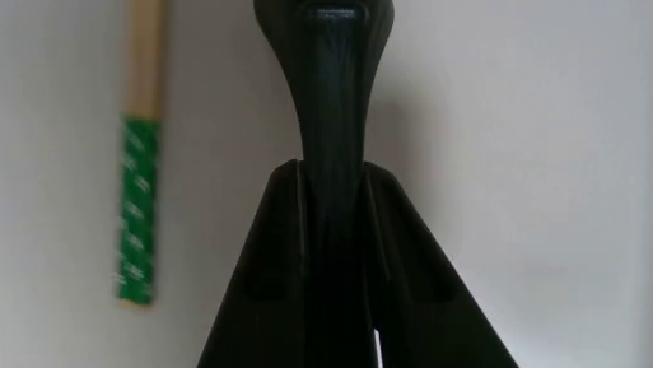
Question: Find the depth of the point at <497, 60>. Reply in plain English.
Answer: The point at <497, 60> sits about 179 mm away.

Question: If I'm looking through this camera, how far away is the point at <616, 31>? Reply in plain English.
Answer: I'd say 177 mm.

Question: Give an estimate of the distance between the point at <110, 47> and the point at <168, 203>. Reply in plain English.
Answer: Around 71 mm.

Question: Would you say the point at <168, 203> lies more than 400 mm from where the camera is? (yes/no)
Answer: no

